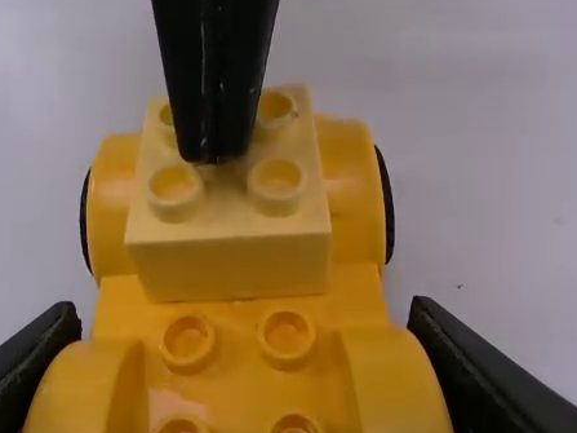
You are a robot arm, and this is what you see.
[request] What would it take, sideways and vertically, for the arm to point at the pale-yellow studded block at (x=234, y=260)? I need it in m. Reply in plain English.
[reply] I'd say 0.002 meters left and 0.018 meters up.
[request] How far into the scene is the pale-yellow studded block at (x=234, y=260), counting from the camera? I need it in m. Reply in plain English.
[reply] Around 0.085 meters.
